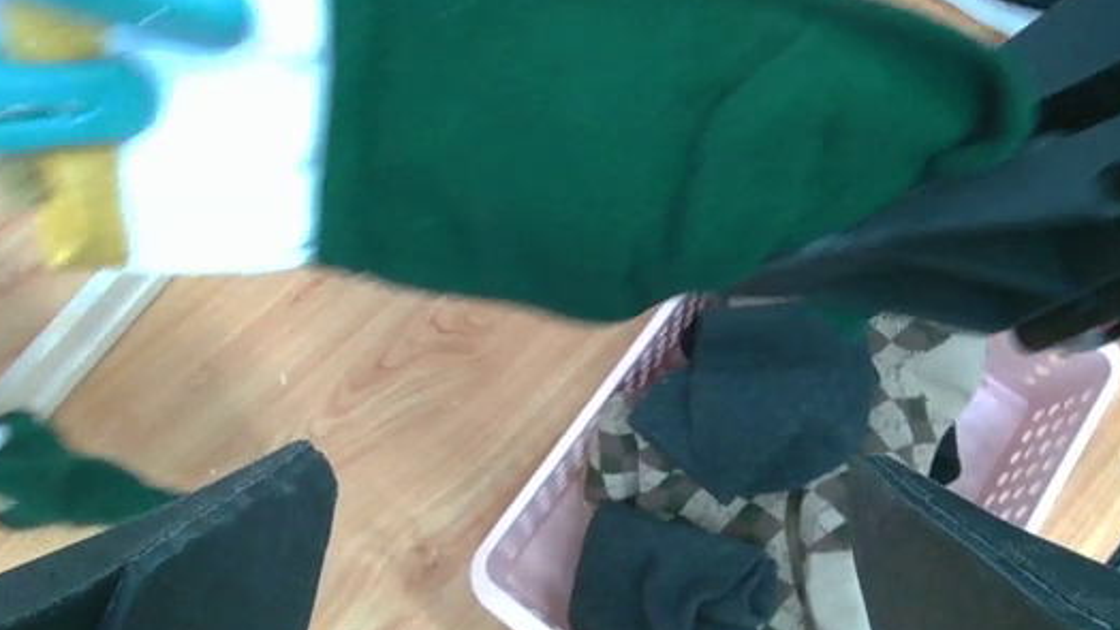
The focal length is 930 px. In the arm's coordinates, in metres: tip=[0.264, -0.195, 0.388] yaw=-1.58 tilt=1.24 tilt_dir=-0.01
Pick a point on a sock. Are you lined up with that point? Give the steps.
Sock: pixel (543, 114)
Spot straight below the gripper: (579, 620)
Gap right in the picture ~ -0.008 m
Gap up in the picture ~ 0.064 m
Picture right, in the arm's axes = (cos(yaw), sin(yaw)) = (cos(-1.58), sin(-1.58)) = (-0.009, -1.000)
Picture up, in the arm's axes = (-sin(yaw), cos(yaw)) = (1.000, -0.009)
Move = gap right * picture right + gap up * picture up = -0.008 * (-0.009, -1.000) + 0.064 * (1.000, -0.009) = (0.064, 0.007) m
Goal = tip + move = (0.264, -0.195) + (0.064, 0.007) = (0.328, -0.188) m
Length of the move = sqrt(0.064**2 + 0.007**2) = 0.064 m
Lined up (within 0.02 m)? 0.064 >= 0.02, so no
